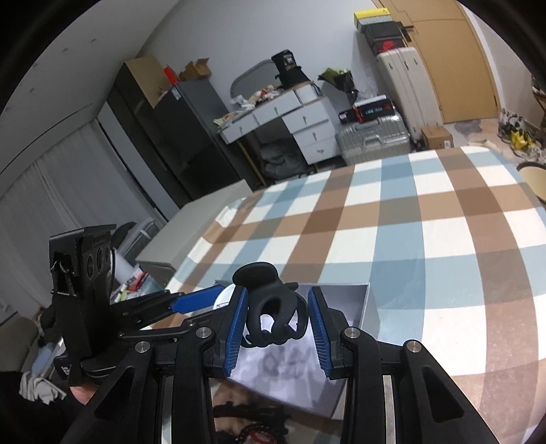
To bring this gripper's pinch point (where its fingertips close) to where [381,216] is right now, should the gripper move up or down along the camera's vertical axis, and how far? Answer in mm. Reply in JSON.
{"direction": "up", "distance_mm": 66}

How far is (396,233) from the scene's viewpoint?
0.787 feet

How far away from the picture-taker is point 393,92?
1.08m

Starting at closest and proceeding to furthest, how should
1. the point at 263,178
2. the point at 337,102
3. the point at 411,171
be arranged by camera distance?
the point at 411,171, the point at 337,102, the point at 263,178

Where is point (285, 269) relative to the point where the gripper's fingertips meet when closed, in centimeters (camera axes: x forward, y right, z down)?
(17.0, 0.8, 0.9)

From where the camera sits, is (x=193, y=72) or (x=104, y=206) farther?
(x=104, y=206)

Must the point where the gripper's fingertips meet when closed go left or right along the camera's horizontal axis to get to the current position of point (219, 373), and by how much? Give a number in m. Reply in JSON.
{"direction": "left", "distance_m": 0.022}

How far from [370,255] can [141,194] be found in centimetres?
348.3

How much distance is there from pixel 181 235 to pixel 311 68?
182.5 centimetres

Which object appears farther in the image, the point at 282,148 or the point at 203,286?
the point at 282,148

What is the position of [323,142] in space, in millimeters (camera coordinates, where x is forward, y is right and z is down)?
(1503, 348, -738)

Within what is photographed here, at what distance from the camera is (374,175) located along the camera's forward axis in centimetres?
37.1

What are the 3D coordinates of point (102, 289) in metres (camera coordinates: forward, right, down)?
(0.120, -0.141, 0.041)

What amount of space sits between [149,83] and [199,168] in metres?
1.32

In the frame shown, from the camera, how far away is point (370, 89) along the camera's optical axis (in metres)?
1.16

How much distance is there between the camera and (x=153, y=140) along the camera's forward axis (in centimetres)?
203.6

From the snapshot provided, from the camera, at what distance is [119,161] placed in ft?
7.88

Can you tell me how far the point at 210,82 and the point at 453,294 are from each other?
256.0 centimetres

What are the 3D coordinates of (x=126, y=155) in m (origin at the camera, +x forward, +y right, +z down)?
(2.343, -2.264, -1.204)

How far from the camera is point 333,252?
0.28 m

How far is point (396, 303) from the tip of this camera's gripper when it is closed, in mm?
124

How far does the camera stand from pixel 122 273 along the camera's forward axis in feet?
3.24

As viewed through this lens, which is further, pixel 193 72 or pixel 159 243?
pixel 193 72

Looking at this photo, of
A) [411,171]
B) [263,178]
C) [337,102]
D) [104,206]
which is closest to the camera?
[411,171]

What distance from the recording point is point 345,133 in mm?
1168

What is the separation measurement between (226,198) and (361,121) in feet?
3.37

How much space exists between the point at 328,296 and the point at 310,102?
1.57 metres
